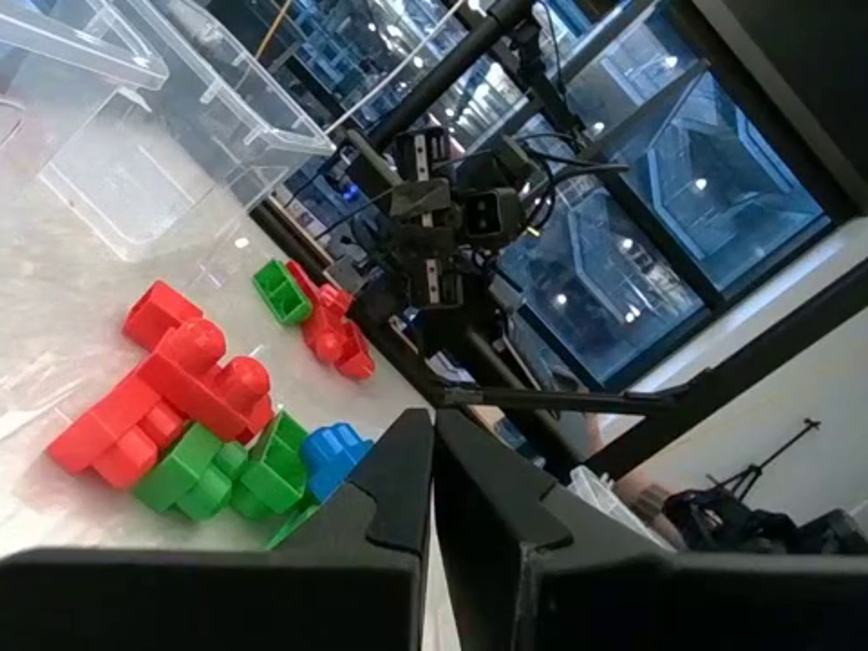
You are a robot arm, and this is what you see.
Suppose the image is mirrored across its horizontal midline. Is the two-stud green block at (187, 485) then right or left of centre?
left
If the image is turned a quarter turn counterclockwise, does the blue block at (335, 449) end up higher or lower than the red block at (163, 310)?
higher
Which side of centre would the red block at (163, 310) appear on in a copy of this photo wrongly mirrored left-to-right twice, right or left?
left
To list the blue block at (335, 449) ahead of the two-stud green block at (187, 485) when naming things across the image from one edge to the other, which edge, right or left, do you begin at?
right
